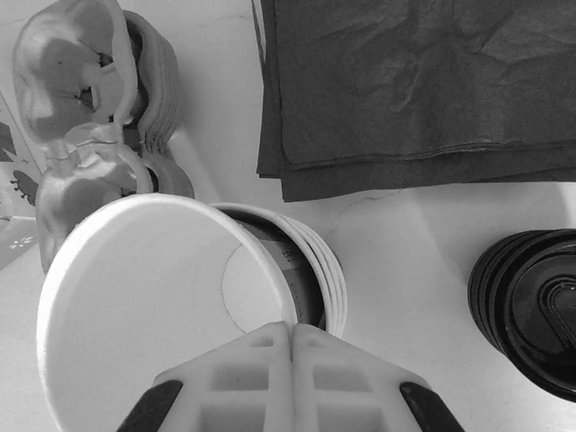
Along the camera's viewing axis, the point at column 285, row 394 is 60 mm out.
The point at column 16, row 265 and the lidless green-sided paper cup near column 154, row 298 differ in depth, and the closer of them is the lidless green-sided paper cup near column 154, row 298.
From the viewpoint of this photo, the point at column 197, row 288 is 170 mm away.
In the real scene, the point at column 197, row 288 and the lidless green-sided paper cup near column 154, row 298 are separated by 26 mm, point to point.
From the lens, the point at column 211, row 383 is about 65 mm away.
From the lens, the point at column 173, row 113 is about 269 mm away.
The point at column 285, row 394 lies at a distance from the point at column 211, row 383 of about 15 mm.
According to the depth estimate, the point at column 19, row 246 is 329 mm from the camera.
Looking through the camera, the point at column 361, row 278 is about 279 mm away.
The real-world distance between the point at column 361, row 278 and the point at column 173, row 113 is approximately 193 mm.
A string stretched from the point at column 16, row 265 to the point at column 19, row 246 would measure 36 mm.
